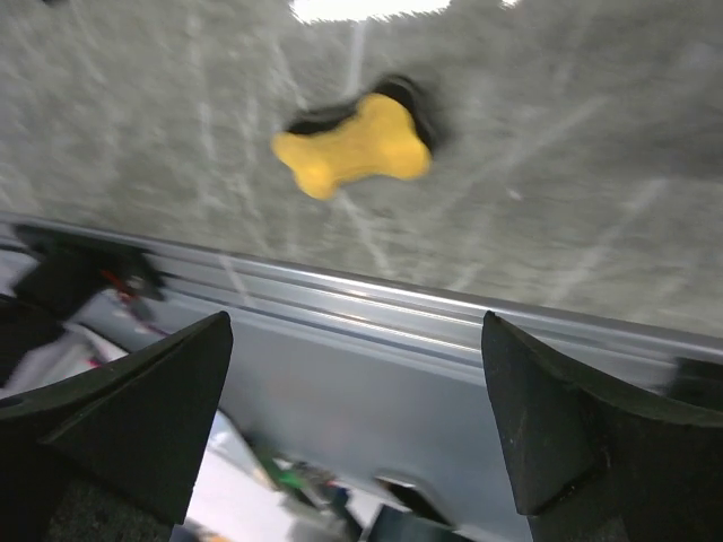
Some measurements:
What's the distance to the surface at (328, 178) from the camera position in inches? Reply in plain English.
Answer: It's roughly 8.1 inches from the lens.
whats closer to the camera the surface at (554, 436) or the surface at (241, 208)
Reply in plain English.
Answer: It's the surface at (554, 436).
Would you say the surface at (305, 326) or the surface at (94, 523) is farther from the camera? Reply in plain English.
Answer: Farther: the surface at (305, 326)
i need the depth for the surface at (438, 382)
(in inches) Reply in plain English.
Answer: I'd estimate 13.6 inches.
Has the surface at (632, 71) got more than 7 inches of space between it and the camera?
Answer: No
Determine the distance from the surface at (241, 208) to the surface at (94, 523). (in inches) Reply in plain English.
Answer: It comes to 8.9 inches.
